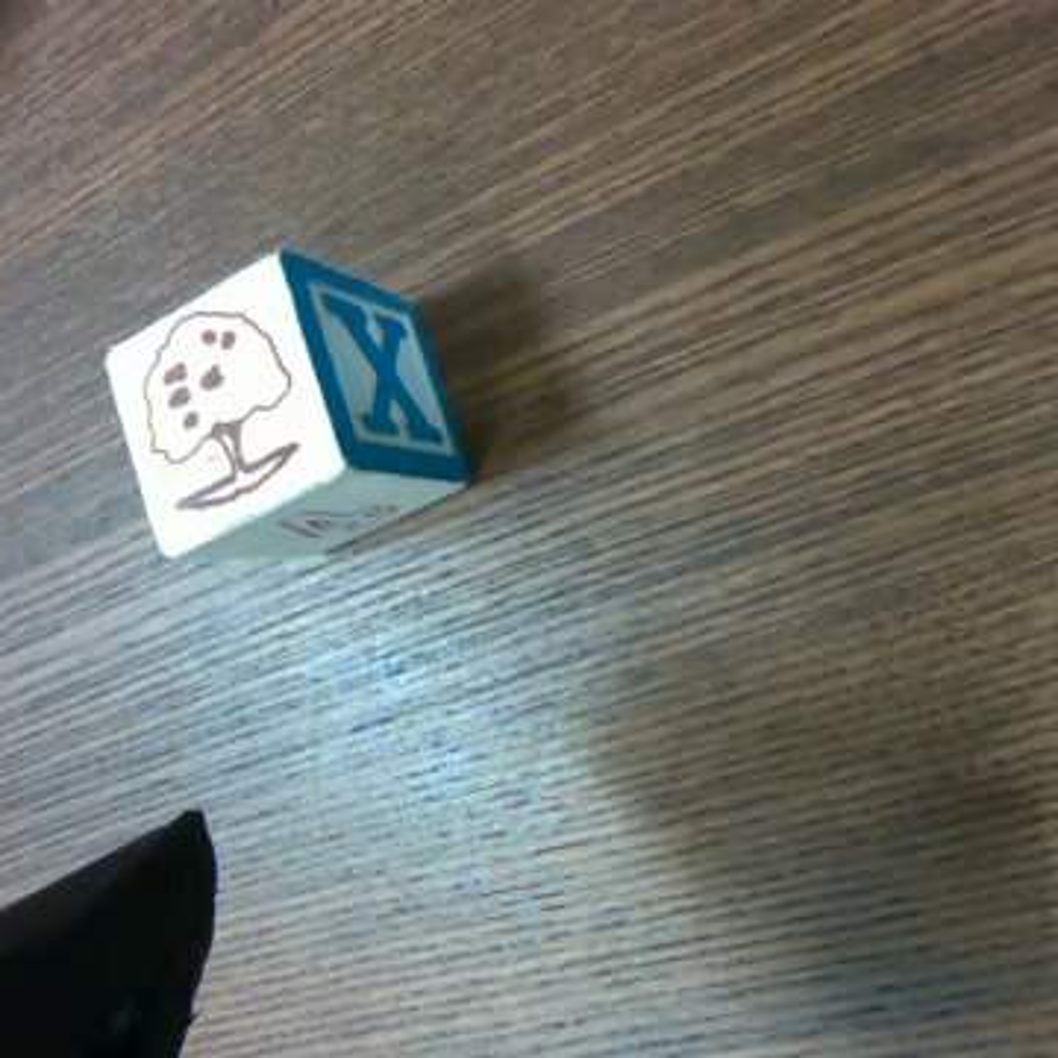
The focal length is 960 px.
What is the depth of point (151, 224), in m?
0.162
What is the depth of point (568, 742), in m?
0.136
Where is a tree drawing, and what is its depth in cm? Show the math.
Location: (216, 377)
Edges: (209, 314), (230, 501)
Size in the image = sqrt((230 - 209)^2 + (501 - 314)^2) = 188 px
True size ≈ 2.4 cm
Distance from the camera = focal length * true size / size in the image = 960 * 2.4 / 188 = 12.3 cm
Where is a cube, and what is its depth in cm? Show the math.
Location: (280, 398)
Edges: (134, 460), (434, 356)
Size in the image = sqrt((434 - 134)^2 + (460 - 356)^2) = 318 px
True size ≈ 4.2 cm
Distance from the camera = focal length * true size / size in the image = 960 * 4.2 / 318 = 12.7 cm
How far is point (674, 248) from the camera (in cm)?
13.2
